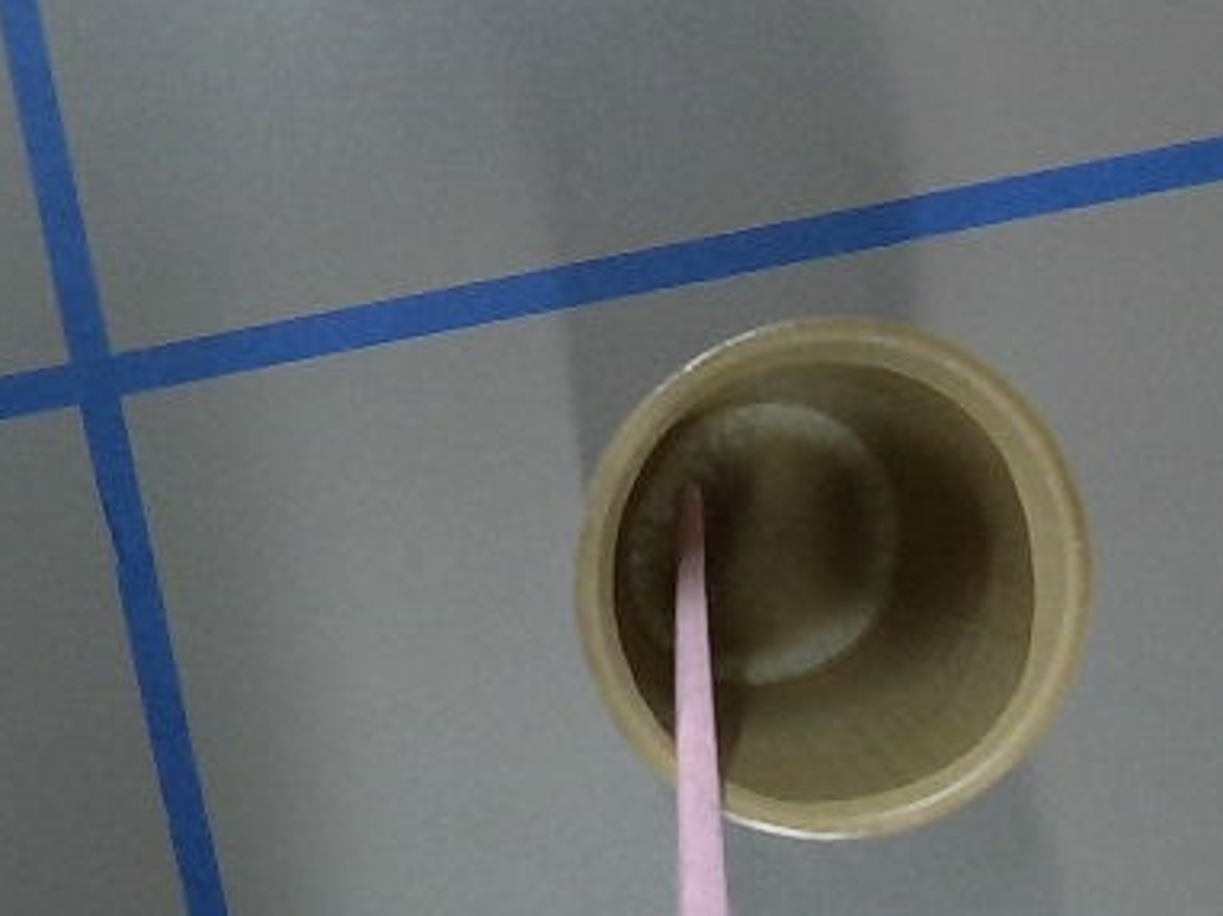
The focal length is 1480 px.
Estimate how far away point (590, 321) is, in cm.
35.2
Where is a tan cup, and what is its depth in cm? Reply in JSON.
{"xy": [898, 520], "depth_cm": 34.4}
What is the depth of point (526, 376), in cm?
35.4
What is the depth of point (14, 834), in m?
0.365
